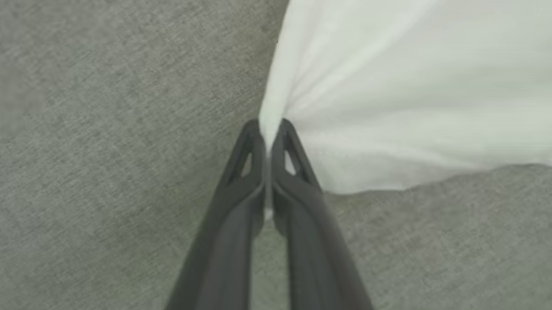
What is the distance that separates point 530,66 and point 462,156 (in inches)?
1.49

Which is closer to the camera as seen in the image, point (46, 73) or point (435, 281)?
point (46, 73)

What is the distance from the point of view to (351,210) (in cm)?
13.9

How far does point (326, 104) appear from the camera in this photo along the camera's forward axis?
11.8 centimetres

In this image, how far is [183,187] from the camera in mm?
135

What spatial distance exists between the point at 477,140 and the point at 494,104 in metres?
0.014

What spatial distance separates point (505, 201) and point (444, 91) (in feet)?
0.174

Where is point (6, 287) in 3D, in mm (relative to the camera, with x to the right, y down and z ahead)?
(-113, 56, 146)

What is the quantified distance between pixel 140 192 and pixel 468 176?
0.124m

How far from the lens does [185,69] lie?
0.126 metres

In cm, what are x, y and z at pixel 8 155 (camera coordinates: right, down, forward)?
(-10.7, 0.1, 13.4)

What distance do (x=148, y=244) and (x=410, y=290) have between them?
0.340ft

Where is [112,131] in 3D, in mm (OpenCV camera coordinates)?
(-63, -9, 131)

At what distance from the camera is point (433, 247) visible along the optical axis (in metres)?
0.144

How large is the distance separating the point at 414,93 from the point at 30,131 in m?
0.144

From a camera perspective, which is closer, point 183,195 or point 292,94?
point 292,94

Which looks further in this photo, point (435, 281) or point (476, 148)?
point (435, 281)

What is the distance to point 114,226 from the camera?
0.139 m

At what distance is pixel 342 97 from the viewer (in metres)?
0.118

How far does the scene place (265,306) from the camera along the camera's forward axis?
146 mm

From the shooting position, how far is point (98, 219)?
0.139 metres
